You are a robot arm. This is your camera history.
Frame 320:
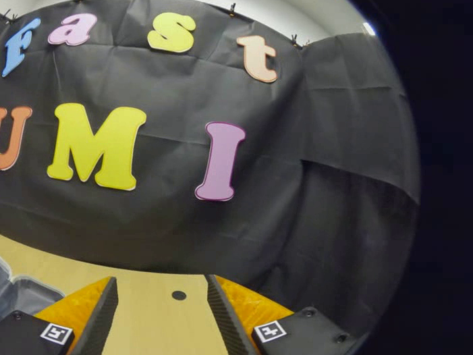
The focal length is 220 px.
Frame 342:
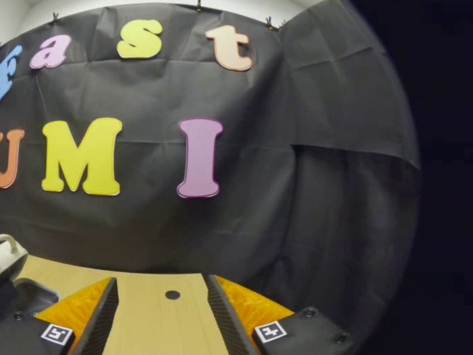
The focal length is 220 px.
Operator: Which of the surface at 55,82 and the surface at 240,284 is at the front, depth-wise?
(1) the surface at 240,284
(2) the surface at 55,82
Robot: 2
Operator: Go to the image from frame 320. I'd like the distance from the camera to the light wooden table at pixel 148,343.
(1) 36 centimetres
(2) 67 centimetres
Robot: 1
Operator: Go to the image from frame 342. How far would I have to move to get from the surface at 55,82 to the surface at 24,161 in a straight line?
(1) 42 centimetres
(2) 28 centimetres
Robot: 1
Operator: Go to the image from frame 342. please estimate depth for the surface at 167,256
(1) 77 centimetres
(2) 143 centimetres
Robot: 1
